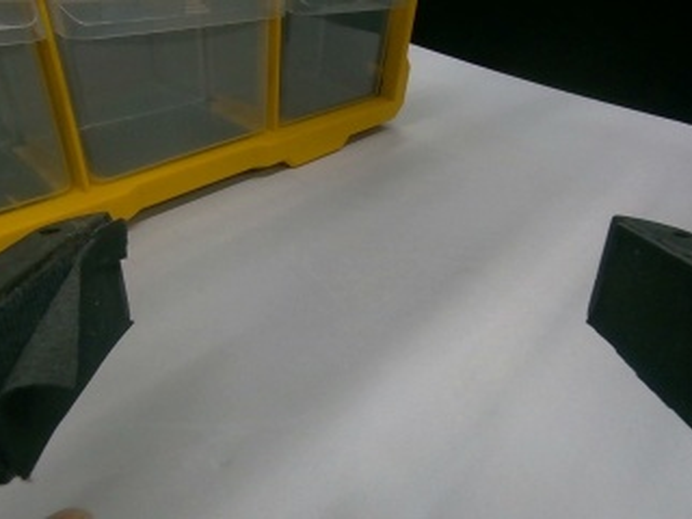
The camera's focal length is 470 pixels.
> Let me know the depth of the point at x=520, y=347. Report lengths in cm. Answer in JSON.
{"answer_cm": 20.8}
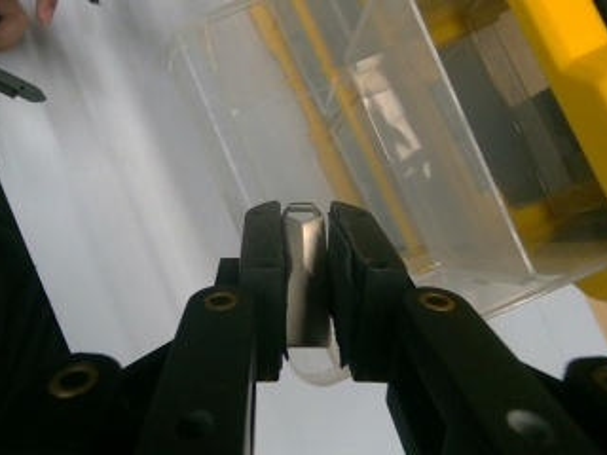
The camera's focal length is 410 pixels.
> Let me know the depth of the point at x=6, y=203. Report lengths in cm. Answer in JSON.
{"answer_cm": 44.9}
